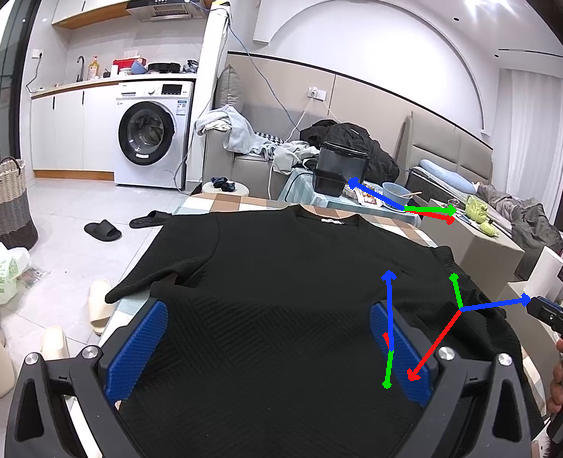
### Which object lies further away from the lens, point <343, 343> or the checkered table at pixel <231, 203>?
checkered table at pixel <231, 203>

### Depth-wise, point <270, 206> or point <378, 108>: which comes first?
point <270, 206>

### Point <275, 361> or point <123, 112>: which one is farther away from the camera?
point <123, 112>

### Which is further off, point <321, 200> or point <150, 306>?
point <321, 200>

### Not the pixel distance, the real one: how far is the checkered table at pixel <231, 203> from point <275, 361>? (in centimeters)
51.6

